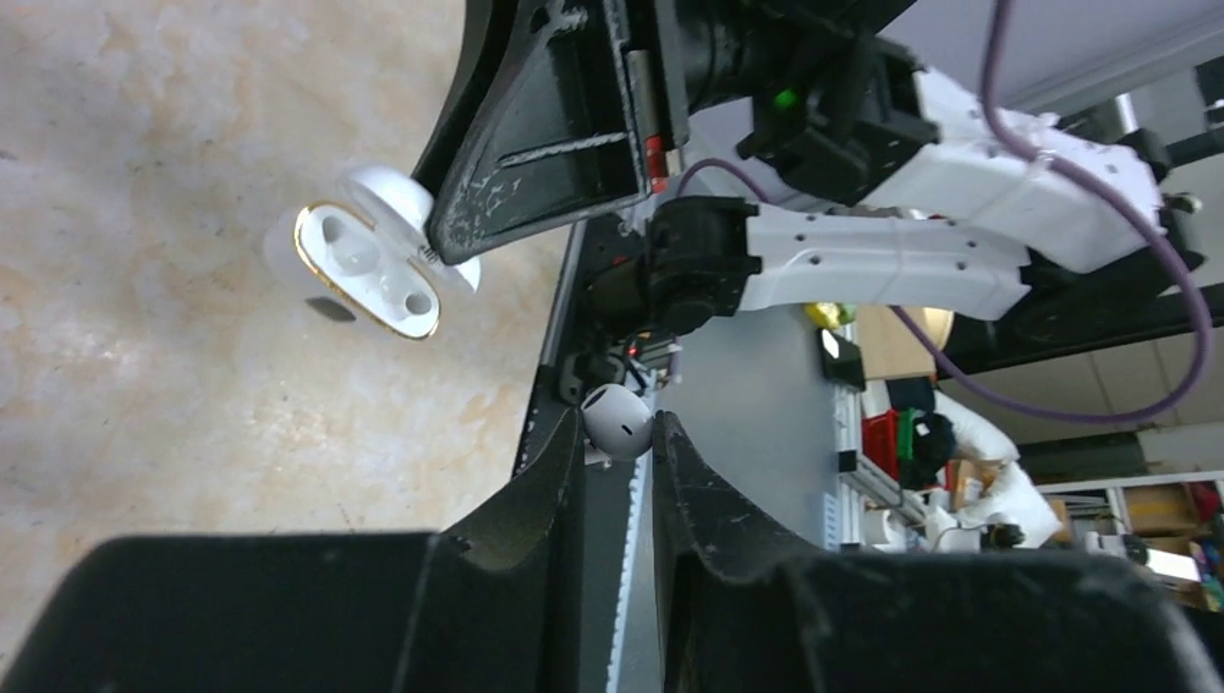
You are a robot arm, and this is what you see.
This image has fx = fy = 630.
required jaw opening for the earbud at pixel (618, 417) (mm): 16
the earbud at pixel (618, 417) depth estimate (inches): 5.7
